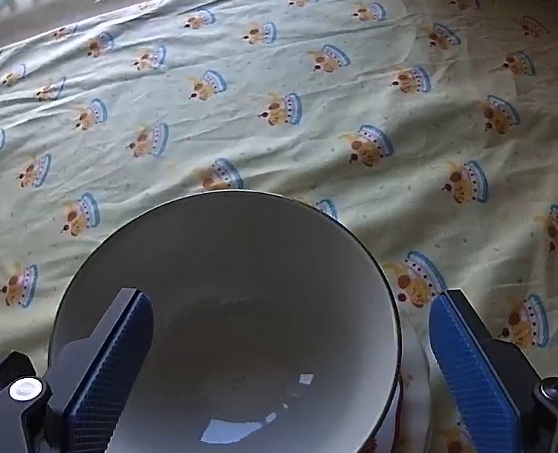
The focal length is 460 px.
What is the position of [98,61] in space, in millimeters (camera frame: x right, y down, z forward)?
(-200, -177, 452)

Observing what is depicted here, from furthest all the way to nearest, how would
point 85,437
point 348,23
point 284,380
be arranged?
1. point 348,23
2. point 284,380
3. point 85,437

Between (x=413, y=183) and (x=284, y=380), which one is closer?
(x=284, y=380)

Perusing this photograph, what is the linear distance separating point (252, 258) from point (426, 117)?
230 millimetres

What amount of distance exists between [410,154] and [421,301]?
0.12m

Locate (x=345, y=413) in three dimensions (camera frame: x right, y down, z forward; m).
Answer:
(0.022, 0.064, 0.146)

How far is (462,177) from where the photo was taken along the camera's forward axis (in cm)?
32.2

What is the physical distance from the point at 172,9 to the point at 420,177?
35.2 centimetres

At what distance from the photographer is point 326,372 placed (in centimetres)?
16.6

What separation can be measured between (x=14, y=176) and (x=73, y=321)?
287mm

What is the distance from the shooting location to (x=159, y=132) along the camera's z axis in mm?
385

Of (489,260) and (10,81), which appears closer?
(489,260)

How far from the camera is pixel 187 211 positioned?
0.19 metres

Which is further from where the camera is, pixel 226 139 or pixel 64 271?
pixel 226 139

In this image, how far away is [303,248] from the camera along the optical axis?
0.18 metres

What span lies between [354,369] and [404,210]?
18.2 cm

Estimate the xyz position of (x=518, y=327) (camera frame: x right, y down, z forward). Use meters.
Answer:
(0.154, 0.069, 0.264)

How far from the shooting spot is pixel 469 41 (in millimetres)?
399

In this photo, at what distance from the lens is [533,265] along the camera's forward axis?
280 millimetres

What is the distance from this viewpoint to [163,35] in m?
0.46

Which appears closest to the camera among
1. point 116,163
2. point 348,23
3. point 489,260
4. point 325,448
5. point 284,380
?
point 325,448

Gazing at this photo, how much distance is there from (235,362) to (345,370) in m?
0.05

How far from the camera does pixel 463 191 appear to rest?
1.039ft
